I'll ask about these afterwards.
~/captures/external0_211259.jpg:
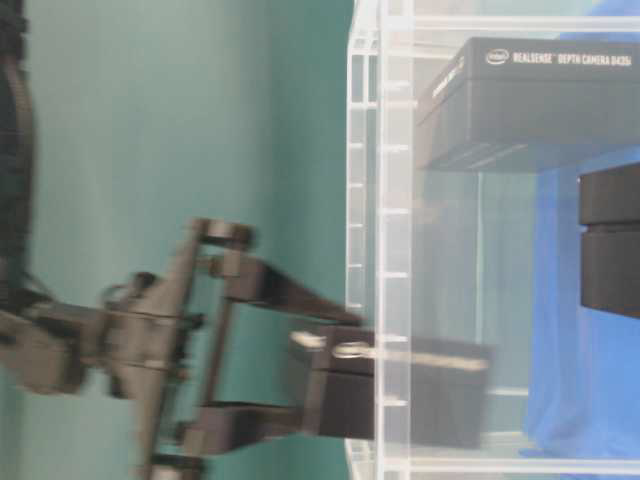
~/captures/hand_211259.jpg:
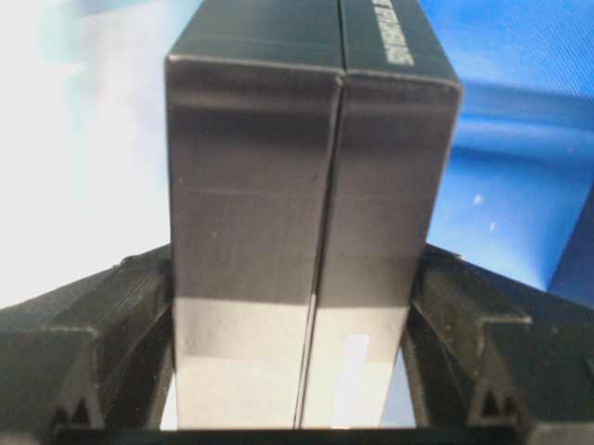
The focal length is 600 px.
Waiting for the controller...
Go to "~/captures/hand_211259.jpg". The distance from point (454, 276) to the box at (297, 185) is 1.4 in.
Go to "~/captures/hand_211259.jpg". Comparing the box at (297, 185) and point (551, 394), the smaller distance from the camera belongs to point (551, 394).
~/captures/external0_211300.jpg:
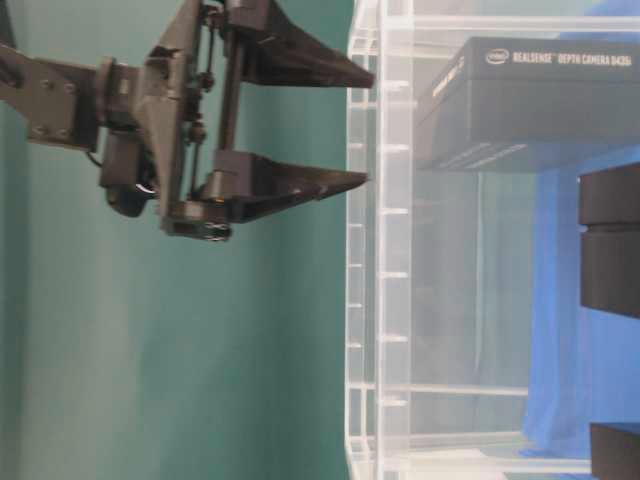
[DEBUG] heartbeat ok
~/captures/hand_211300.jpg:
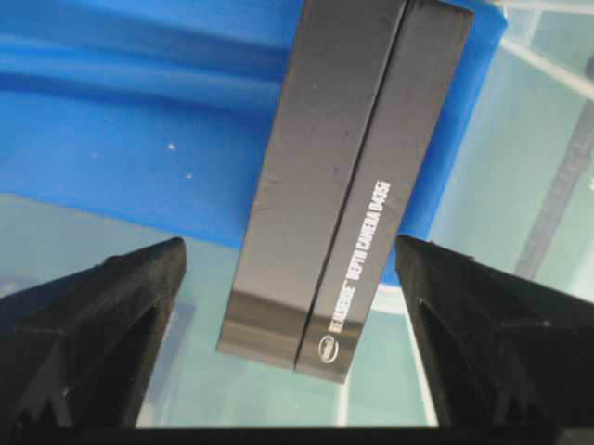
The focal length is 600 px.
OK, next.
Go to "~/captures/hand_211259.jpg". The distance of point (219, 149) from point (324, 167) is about 0.7 in.
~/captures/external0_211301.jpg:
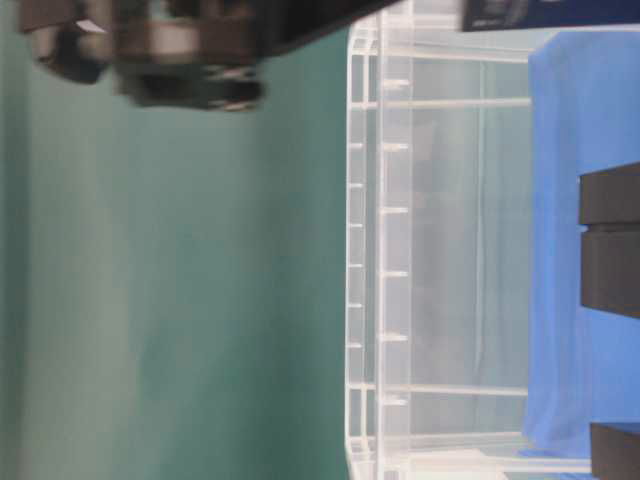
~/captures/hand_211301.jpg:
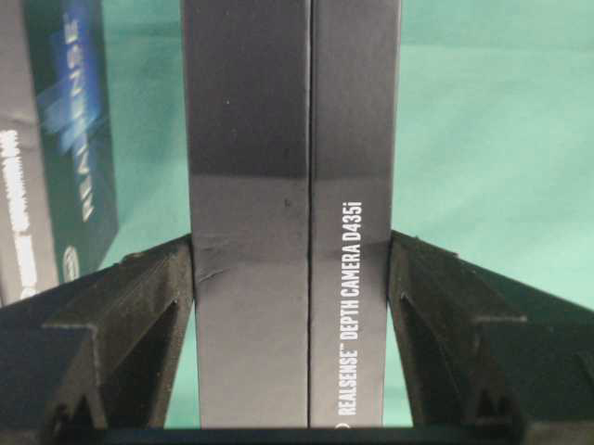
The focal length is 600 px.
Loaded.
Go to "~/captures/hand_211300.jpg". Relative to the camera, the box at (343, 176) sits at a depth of 8.1 in.
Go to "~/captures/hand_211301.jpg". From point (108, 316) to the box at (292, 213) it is 2.2 in.
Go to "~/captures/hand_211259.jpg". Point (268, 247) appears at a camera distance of 4.5 in.
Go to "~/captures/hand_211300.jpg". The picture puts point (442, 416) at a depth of 5.0 in.
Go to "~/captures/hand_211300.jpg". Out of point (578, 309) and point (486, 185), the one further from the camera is point (486, 185).
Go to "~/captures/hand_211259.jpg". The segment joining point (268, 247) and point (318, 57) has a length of 1.4 in.
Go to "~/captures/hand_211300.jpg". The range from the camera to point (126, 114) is 11.6 in.
